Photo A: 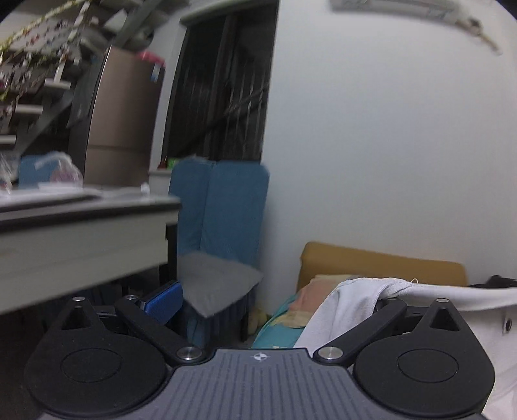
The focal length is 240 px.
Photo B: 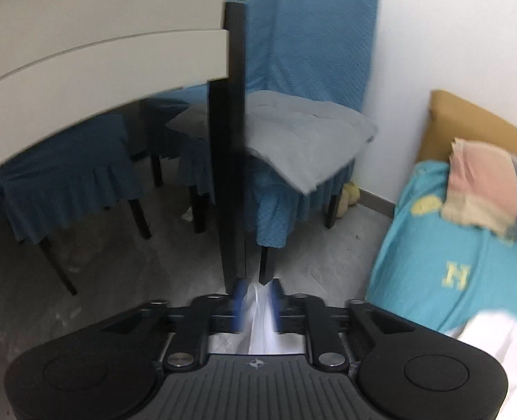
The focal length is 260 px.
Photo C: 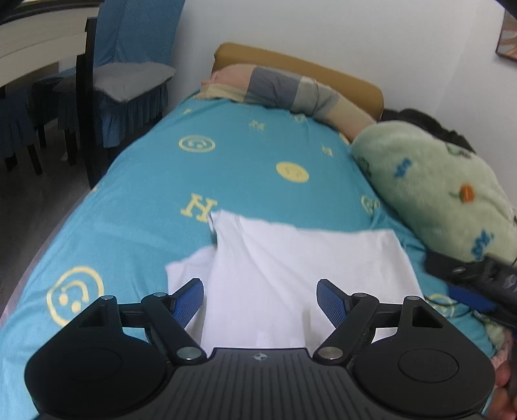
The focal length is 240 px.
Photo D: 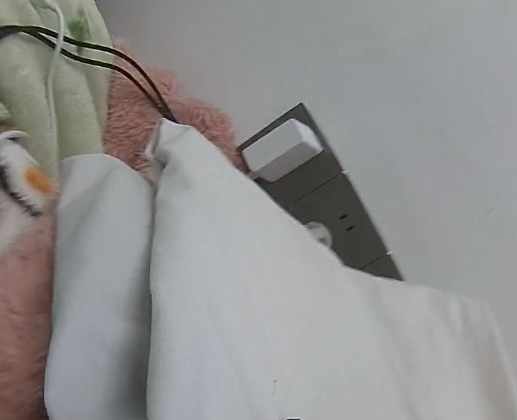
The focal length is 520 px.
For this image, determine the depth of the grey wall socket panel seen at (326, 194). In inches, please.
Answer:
17.1
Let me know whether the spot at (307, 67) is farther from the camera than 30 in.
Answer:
no
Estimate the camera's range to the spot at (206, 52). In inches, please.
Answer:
20.9
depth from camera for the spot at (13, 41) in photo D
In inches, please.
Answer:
10.4
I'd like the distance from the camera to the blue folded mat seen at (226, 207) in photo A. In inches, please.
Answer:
44.7
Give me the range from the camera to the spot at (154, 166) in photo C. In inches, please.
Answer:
15.2
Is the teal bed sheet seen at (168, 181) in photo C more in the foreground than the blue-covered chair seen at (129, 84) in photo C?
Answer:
yes
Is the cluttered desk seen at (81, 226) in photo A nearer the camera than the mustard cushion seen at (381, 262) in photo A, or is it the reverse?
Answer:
cluttered desk
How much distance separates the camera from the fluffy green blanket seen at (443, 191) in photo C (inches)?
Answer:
14.6
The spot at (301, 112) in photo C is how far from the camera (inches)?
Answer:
29.8
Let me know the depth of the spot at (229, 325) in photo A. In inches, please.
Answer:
39.3
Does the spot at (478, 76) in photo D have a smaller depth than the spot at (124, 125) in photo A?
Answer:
yes
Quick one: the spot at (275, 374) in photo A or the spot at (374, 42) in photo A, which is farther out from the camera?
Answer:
spot at (374, 42) in photo A
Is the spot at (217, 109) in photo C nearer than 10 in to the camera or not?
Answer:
no
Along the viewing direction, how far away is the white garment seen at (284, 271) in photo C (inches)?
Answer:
10.2
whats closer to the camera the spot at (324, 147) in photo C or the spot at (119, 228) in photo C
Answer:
spot at (119, 228) in photo C
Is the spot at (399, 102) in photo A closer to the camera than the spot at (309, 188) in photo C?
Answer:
no
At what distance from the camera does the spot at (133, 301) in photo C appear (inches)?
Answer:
8.4
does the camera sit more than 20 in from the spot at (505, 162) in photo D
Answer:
no
